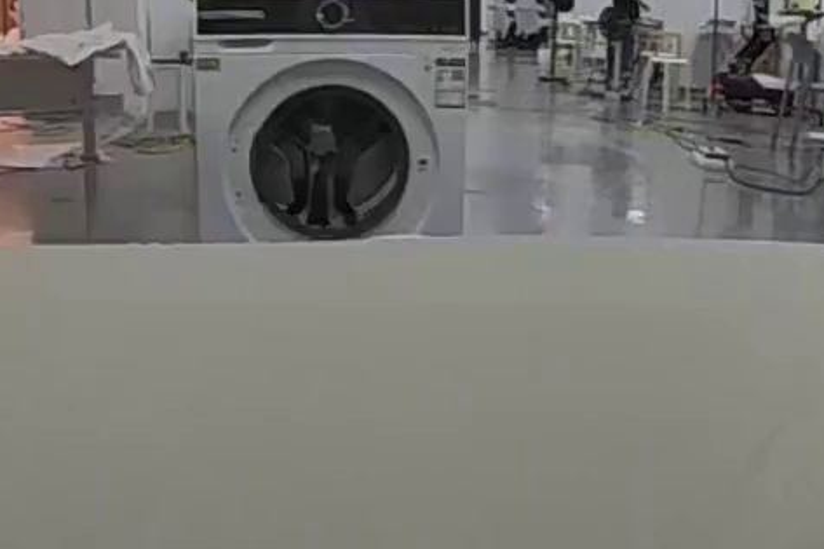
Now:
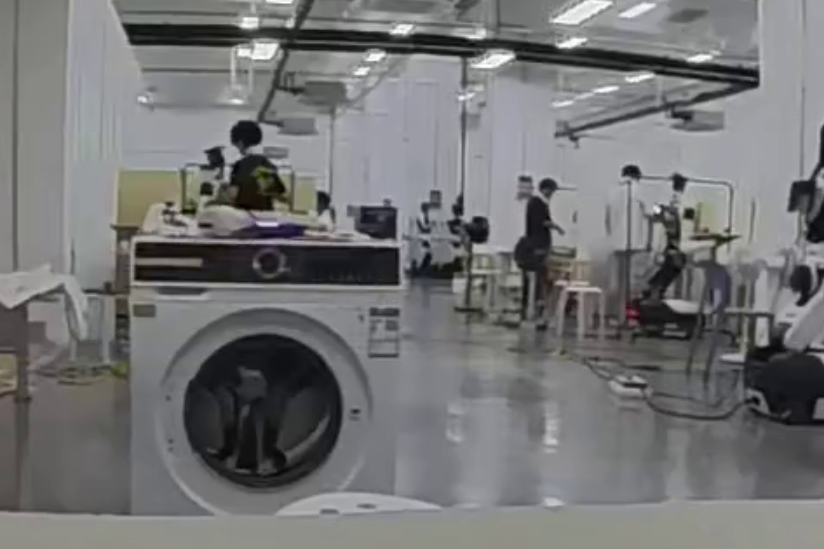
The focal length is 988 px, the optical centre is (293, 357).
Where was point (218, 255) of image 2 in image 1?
[281, 6]
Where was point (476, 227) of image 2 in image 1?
out of view
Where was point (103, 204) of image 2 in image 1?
out of view
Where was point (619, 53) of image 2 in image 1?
out of view
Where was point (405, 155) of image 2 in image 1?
out of view
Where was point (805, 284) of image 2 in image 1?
out of view
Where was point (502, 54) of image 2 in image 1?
out of view
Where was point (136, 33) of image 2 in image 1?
out of view
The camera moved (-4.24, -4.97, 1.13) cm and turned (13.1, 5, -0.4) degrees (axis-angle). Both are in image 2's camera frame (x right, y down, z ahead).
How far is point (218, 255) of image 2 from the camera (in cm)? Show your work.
Same point in image 1: (281, 6)
Lens distortion: too large to triangulate
Estimated depth ≈ 210.3 cm
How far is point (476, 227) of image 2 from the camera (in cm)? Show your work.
Same point in image 1: out of view, so can't triangulate
Estimated depth ≈ 802.0 cm
